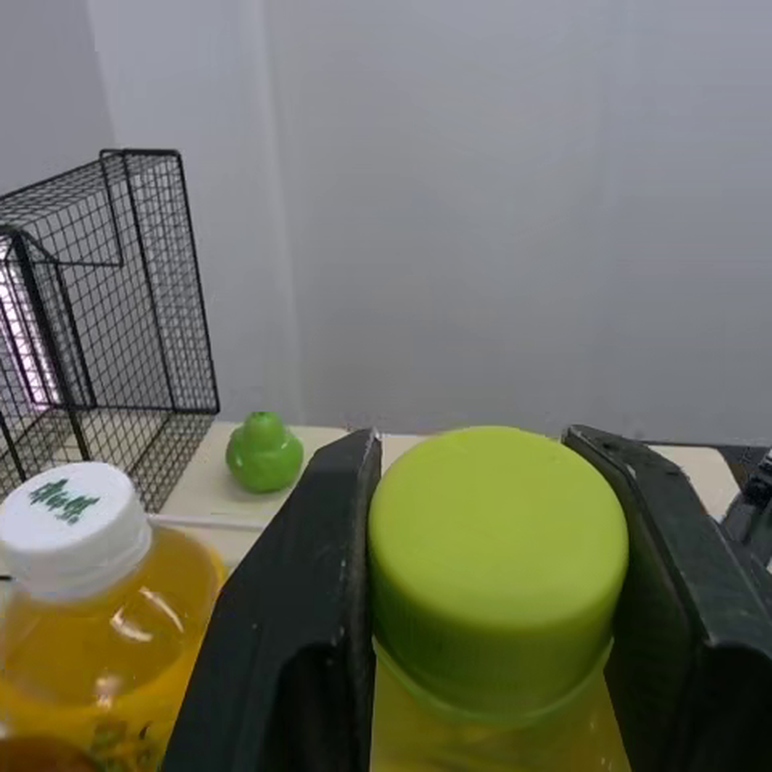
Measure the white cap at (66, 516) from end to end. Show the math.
Physical span ≈ 3.2 cm
Edge pixels: (47, 472), (99, 592)
Span in pixels = sqrt((99 - 47)^2 + (592 - 472)^2) = 131 px
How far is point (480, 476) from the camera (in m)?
0.08
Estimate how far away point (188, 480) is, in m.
0.59
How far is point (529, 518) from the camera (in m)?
0.07
